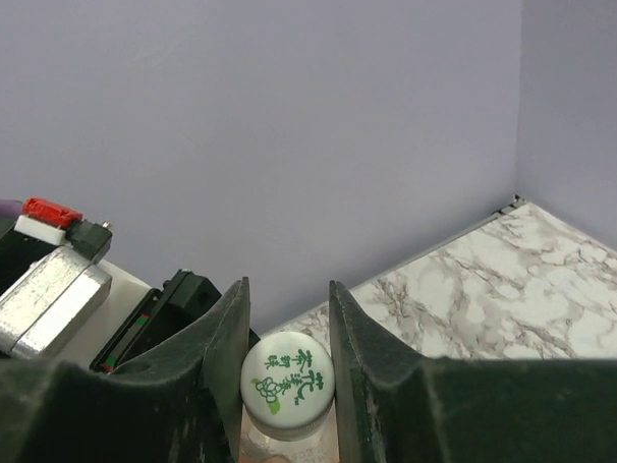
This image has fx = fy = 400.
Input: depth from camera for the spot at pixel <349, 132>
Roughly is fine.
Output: Around 64 cm
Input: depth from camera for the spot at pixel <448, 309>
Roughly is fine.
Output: Around 69 cm
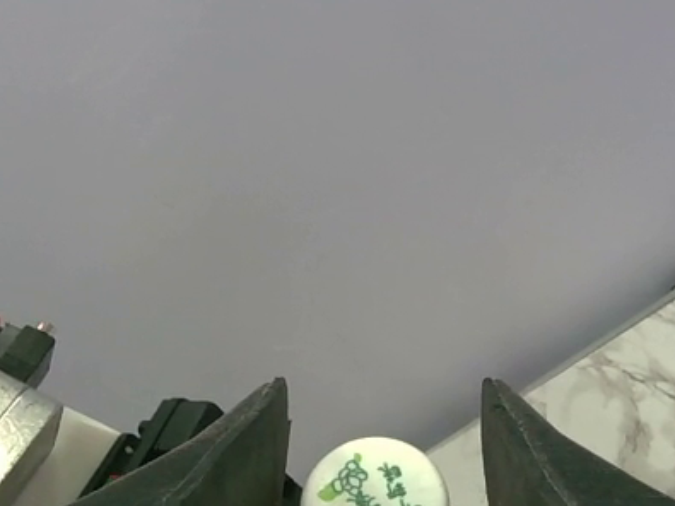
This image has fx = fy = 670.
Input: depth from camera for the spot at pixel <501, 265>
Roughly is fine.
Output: Around 73 cm
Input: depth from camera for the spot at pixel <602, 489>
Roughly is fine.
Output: Around 8 cm
